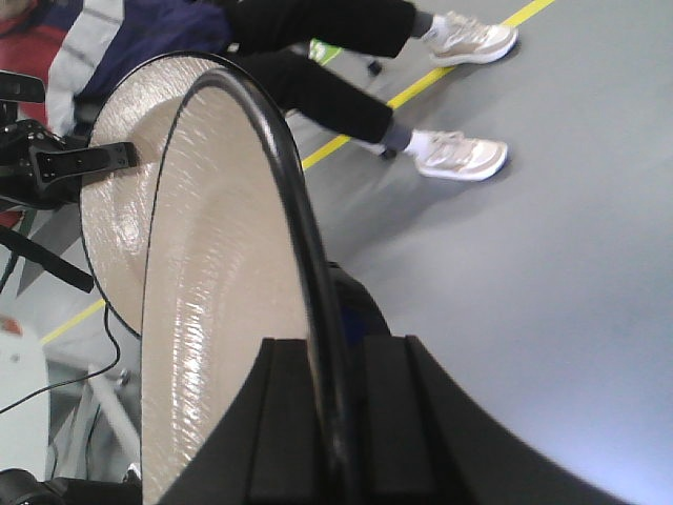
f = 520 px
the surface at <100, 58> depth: 42.1 inches
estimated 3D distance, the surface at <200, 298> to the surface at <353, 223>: 55.6 inches
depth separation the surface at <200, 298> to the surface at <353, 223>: 55.3 inches
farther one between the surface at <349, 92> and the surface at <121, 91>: the surface at <349, 92>
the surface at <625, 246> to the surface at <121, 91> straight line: 42.3 inches
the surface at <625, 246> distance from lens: 44.0 inches
